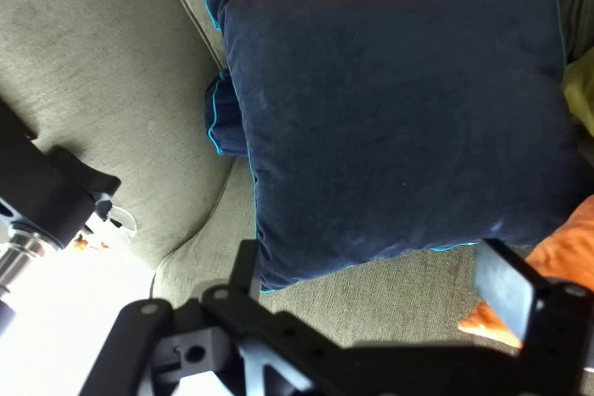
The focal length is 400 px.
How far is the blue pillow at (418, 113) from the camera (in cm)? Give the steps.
Actual size ≈ 34.9 cm
Opposite edges: (247, 143), (559, 89)
Size in pixels = √((559 - 247)² + (143 - 89)²) = 317 px
Distance = focal length × actual size / size in pixels = 400 × 34.9 / 317 = 44.0 cm
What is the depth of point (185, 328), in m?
0.110
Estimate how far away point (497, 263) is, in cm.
14.4
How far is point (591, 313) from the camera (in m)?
0.106
